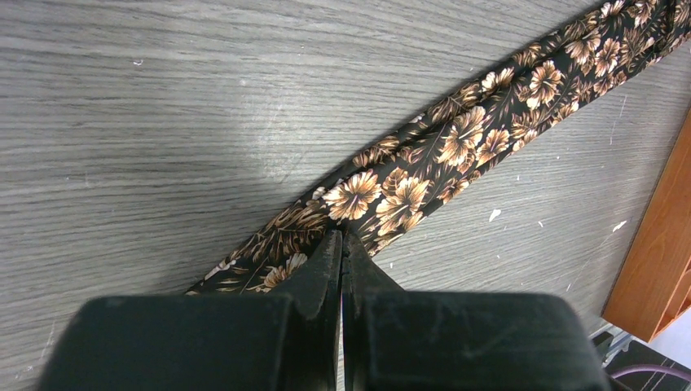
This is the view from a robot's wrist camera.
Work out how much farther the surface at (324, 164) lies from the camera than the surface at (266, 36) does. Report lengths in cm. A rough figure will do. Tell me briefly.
Around 3 cm, I think.
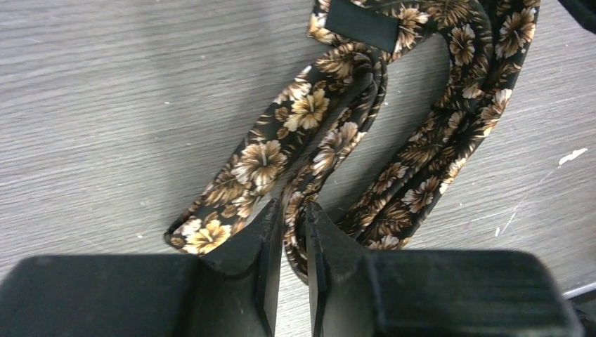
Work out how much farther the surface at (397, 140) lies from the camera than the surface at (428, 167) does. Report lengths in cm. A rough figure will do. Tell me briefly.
Around 3 cm, I think.
